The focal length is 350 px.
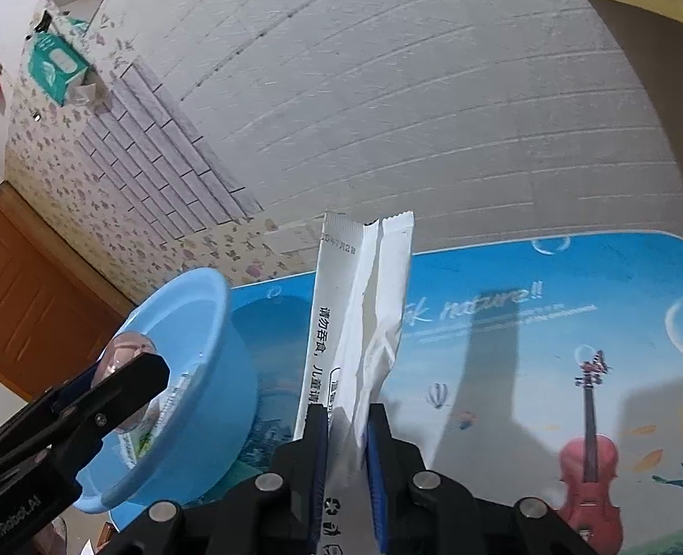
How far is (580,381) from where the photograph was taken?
17.0 centimetres

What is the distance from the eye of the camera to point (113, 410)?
4.42 inches

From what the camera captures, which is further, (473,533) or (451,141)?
(451,141)

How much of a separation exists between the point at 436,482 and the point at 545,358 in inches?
6.47

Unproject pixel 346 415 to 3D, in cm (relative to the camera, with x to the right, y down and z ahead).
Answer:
(0.2, 5.1, 12.2)

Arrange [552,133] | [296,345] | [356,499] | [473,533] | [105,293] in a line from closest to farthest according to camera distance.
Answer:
[473,533] < [356,499] < [296,345] < [552,133] < [105,293]

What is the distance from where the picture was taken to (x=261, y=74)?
0.644 meters

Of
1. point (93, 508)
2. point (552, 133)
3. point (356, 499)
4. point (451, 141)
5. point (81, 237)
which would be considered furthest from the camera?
point (81, 237)

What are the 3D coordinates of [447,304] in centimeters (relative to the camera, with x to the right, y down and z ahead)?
(8.5, 2.1, 27.0)

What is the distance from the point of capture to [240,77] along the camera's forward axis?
0.662 m

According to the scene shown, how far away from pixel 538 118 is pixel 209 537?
69.9cm

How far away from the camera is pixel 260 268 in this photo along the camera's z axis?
122.8cm

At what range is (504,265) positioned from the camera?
0.269 m

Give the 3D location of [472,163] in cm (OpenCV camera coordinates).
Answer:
(26.3, -23.8, 65.1)

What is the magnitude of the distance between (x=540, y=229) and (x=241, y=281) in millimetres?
1077

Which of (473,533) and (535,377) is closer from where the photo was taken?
(473,533)

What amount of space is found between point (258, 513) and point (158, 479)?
182mm

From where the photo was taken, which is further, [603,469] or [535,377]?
[535,377]

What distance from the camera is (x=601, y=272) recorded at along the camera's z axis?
0.700 feet

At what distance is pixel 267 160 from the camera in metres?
0.835

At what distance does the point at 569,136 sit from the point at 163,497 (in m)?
0.772

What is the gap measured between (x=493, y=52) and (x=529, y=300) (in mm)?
482

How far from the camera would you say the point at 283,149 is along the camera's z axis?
2.604 feet
